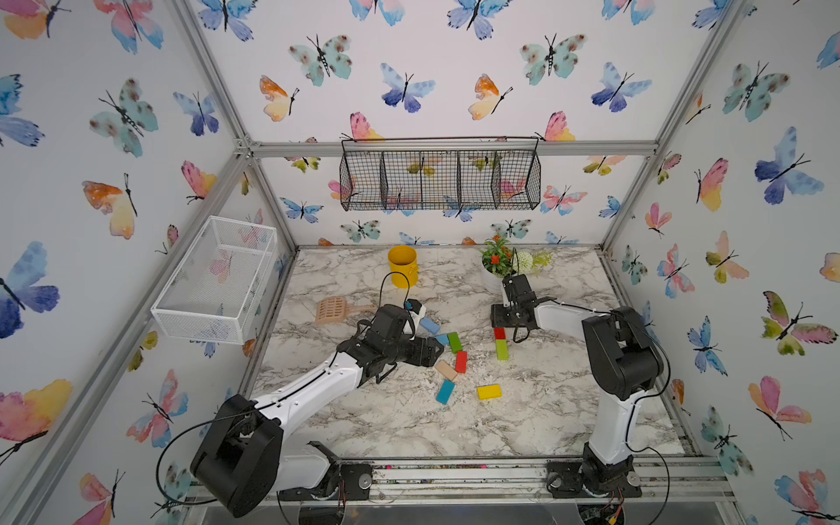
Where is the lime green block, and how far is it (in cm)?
(502, 344), 97.6 cm
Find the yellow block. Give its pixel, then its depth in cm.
(484, 392), 88.3 cm
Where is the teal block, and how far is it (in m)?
(445, 392), 0.890 m
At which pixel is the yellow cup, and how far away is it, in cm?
(404, 263), 104.0 cm
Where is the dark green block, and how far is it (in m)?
(455, 346), 0.976 m
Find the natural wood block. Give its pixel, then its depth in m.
(448, 371), 0.924 m
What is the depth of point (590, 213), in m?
1.165
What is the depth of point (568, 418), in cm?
84.9
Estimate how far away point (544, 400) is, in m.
0.877
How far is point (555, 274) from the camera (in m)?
1.156
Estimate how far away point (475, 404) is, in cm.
86.9
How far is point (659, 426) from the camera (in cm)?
83.5
